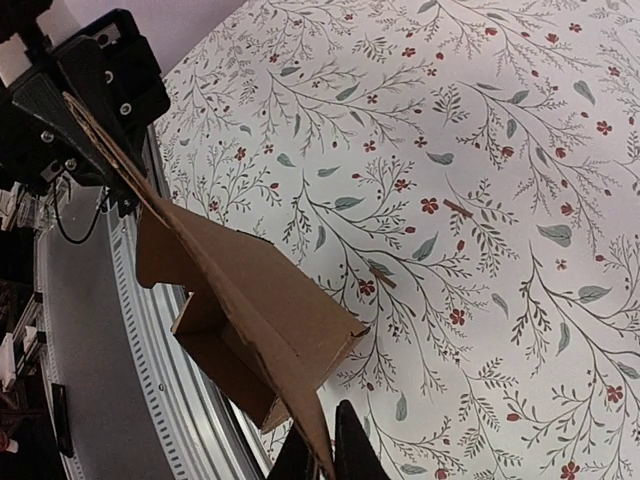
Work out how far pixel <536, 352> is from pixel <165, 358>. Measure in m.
About 0.429 m, straight-line.
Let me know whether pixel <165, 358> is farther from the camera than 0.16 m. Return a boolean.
True
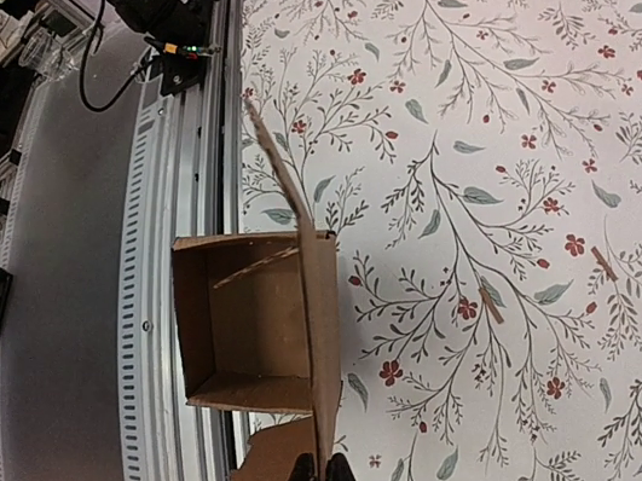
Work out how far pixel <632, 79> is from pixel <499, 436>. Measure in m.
About 0.324 m, straight-line.
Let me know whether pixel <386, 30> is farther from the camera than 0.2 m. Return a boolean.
True
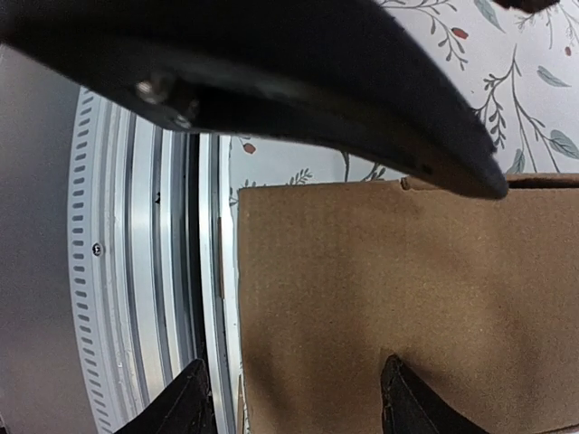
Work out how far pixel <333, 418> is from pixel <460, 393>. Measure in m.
About 0.048 m, straight-line.
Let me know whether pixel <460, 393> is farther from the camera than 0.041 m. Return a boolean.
True
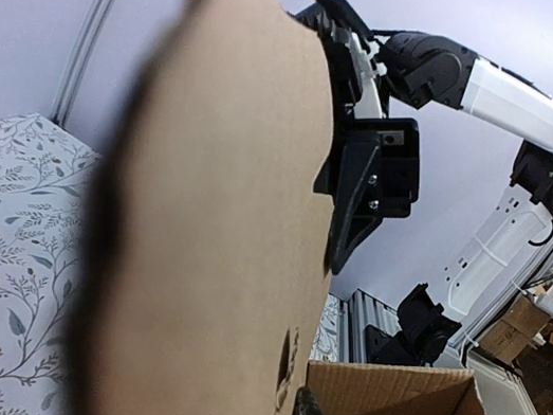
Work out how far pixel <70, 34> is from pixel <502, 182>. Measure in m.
About 0.891 m, straight-line.
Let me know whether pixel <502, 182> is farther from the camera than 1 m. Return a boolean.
False
